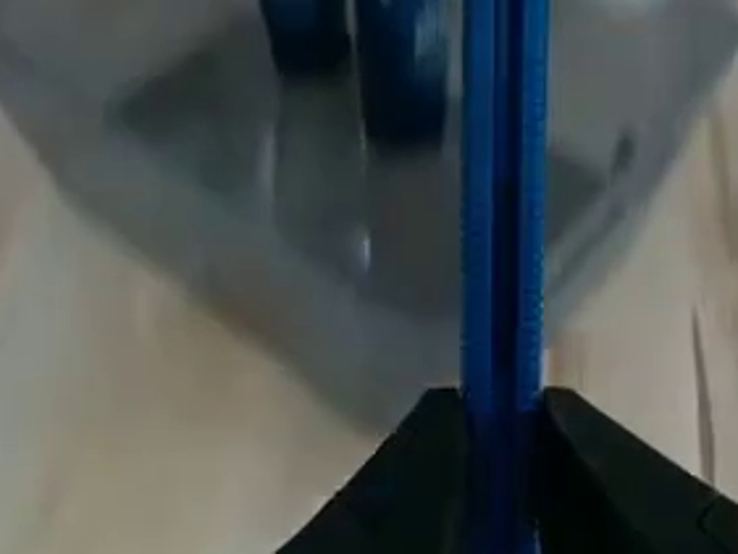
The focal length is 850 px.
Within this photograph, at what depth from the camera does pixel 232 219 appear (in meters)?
0.187

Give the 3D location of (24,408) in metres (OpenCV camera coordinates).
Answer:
(-0.098, 0.038, 0.251)

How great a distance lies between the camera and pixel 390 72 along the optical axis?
26.7 centimetres

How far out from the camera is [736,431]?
236 mm

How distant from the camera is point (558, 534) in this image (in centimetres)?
9.7

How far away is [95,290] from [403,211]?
10.0 centimetres

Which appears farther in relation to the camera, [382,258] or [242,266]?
[382,258]

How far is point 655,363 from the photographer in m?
0.250

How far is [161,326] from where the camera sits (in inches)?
10.42

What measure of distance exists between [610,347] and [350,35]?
155 millimetres

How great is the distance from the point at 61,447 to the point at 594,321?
15.9cm

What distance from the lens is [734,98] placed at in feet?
1.024

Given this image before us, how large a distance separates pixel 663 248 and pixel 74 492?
0.630 feet

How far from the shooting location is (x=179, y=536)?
227mm

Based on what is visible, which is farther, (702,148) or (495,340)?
(702,148)

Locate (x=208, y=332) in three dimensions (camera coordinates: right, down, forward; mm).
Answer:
(-48, 17, 262)

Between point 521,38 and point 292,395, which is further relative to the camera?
point 292,395

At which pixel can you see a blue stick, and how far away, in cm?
(505,169), 9.2 cm
